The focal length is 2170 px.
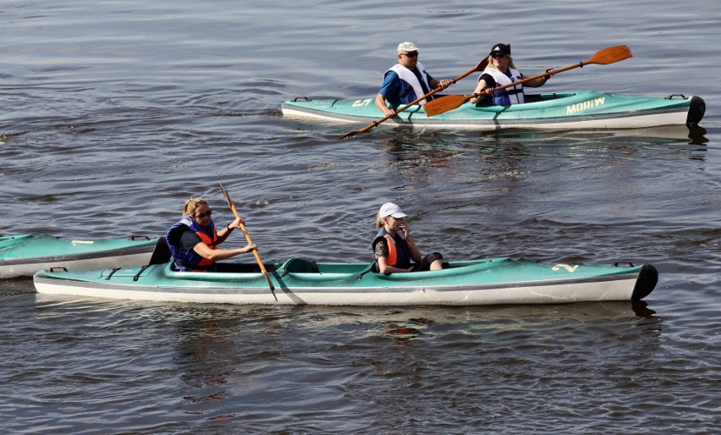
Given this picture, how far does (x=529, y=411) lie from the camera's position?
14.9m

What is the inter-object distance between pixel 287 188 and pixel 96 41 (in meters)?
24.3

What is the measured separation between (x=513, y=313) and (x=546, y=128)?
475 inches

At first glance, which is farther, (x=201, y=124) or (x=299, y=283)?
(x=201, y=124)

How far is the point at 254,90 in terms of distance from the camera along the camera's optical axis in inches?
1518

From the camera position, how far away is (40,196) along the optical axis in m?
26.9

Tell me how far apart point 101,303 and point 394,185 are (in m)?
7.23

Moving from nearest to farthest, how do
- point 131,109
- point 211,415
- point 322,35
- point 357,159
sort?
1. point 211,415
2. point 357,159
3. point 131,109
4. point 322,35

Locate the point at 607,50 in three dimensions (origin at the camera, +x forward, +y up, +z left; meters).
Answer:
(30.45, 2.34, -3.45)

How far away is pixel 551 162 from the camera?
91.0ft

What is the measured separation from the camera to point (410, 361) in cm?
1680

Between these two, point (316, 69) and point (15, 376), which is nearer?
point (15, 376)

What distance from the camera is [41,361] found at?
17641 millimetres

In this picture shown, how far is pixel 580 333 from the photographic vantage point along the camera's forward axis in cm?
1741

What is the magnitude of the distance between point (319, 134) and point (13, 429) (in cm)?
1739

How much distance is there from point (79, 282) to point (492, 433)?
23.0ft

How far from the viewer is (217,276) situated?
63.8 ft

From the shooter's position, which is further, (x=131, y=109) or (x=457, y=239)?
(x=131, y=109)

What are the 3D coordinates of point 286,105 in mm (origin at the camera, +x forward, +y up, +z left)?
(34562, 1782, 1177)

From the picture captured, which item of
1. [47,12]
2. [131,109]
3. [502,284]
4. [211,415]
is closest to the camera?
[211,415]

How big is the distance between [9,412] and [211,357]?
7.02 feet

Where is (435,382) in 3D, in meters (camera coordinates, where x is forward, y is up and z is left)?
(16.00, -1.22, -0.55)

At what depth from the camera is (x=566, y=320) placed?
706 inches
